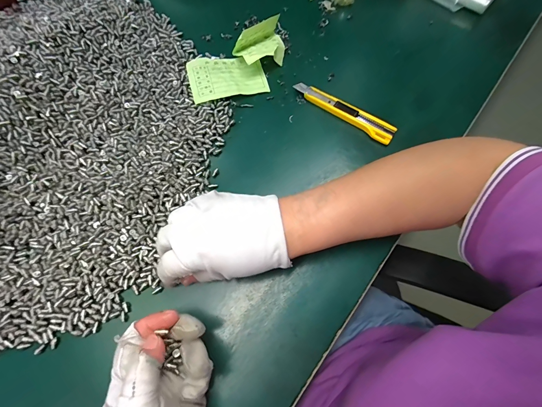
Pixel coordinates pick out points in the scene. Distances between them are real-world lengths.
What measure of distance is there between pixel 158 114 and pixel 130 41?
0.121 metres

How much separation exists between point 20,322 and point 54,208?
0.110 metres

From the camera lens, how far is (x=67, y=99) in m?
0.329

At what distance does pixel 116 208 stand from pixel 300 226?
0.633 ft

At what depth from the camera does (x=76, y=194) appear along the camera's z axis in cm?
29.7

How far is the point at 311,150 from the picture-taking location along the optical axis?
324 millimetres

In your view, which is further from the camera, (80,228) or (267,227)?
(80,228)

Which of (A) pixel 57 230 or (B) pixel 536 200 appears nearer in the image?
(B) pixel 536 200

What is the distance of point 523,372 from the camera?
0.593 feet

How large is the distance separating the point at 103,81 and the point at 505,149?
1.433 feet

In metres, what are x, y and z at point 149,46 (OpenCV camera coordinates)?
(-0.154, -0.199, 0.362)

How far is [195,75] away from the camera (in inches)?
13.57

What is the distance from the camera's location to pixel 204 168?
1.041 feet

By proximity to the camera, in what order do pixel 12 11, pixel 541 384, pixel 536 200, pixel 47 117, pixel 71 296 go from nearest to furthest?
1. pixel 541 384
2. pixel 536 200
3. pixel 71 296
4. pixel 47 117
5. pixel 12 11

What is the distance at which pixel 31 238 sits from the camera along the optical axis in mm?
289

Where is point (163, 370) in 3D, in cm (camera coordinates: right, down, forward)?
(-8.4, 13.2, 22.4)

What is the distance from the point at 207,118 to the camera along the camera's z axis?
336 mm

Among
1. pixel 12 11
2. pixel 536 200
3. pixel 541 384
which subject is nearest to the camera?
pixel 541 384

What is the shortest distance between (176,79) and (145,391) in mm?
323

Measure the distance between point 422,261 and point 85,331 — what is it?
41.3 cm

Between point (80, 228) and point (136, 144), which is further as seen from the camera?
point (136, 144)

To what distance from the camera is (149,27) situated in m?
0.374

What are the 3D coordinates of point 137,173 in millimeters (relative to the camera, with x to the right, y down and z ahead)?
(-144, -33, 308)
